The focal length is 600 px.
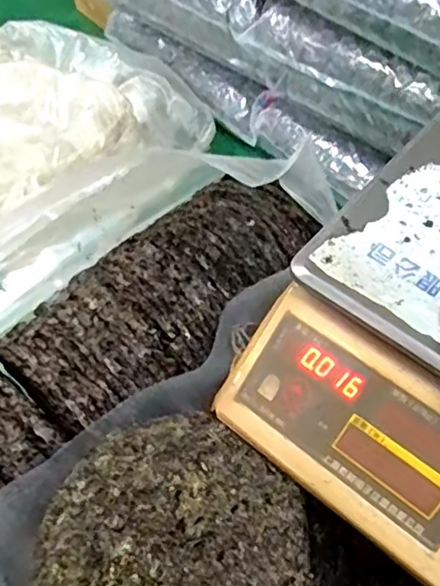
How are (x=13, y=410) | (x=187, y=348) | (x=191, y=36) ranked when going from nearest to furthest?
(x=13, y=410) → (x=187, y=348) → (x=191, y=36)

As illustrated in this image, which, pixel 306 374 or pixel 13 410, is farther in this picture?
pixel 13 410

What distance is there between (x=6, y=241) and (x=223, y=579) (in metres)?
0.376

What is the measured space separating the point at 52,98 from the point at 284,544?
1602 millimetres

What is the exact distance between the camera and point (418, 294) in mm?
406

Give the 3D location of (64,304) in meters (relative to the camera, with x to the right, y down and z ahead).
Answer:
(-0.148, 0.013, 0.581)

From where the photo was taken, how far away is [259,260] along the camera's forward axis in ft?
2.018

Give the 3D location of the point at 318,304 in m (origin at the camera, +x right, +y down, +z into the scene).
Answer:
(0.072, 0.009, 0.435)

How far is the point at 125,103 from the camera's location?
5.531 ft

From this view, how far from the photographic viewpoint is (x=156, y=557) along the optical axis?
1.376ft

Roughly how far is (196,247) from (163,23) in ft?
4.438

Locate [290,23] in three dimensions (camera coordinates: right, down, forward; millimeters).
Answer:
(165, -612, 1423)

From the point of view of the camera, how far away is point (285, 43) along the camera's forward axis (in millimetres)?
1441

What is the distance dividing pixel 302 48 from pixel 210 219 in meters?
0.934

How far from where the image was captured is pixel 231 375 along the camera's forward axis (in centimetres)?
46.8

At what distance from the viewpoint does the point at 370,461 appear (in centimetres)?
41.0

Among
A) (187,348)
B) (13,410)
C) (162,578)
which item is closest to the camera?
(162,578)

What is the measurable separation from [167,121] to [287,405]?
1487mm

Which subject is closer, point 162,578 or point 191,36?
point 162,578

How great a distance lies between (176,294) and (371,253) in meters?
0.210

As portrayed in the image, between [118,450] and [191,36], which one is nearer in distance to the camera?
[118,450]

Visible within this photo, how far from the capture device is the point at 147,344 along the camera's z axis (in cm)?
55.6

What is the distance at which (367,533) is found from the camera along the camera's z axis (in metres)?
0.403
